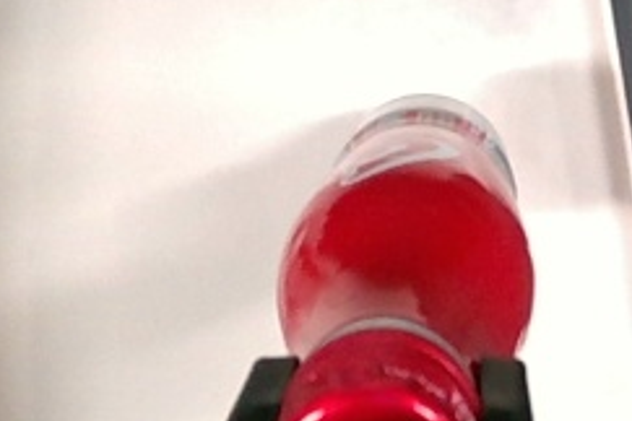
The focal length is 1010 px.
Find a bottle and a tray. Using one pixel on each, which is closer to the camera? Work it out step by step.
Bottle: at (407, 258), depth: about 17.0 cm
Tray: at (146, 29), depth: about 35.7 cm
Comparison: 17.0 < 35.7
Closer to the camera: bottle
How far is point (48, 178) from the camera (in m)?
0.37
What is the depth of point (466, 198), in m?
0.18
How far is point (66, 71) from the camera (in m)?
0.36
